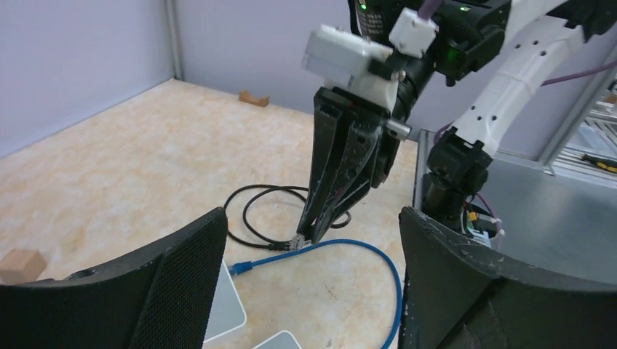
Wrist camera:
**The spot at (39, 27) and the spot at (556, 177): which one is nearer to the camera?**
The spot at (39, 27).

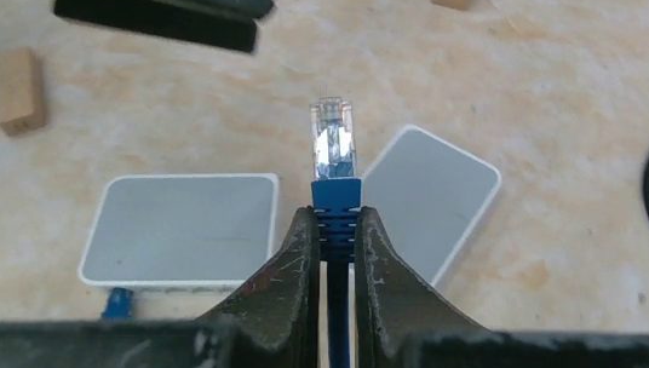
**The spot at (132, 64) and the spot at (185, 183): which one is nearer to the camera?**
The spot at (185, 183).

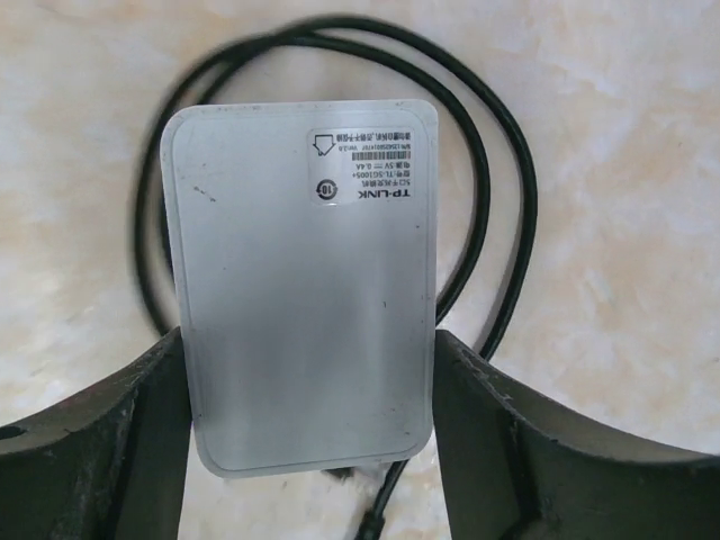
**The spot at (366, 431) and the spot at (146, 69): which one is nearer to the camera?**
The spot at (366, 431).

